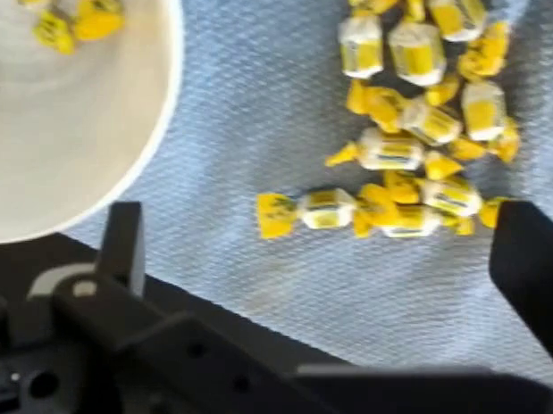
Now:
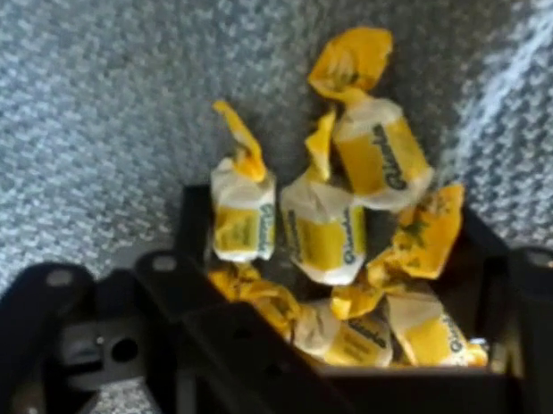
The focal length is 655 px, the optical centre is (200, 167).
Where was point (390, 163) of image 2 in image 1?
[465, 15]
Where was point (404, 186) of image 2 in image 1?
[473, 27]
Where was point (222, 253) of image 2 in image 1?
[351, 73]
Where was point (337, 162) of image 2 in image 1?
[429, 15]
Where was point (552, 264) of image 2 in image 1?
on the gripper
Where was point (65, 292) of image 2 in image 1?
on the gripper
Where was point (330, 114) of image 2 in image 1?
out of view
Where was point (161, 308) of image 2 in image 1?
on the gripper
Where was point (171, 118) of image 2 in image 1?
out of view
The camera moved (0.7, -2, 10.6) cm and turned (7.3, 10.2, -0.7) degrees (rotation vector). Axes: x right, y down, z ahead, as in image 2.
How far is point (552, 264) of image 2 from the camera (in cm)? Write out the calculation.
Match in image 1: it moves with the camera, so can't triangulate
Depth ≈ 12.3 cm
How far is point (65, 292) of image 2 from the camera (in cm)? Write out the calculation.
Match in image 1: it moves with the camera, so can't triangulate
Depth ≈ 11.3 cm
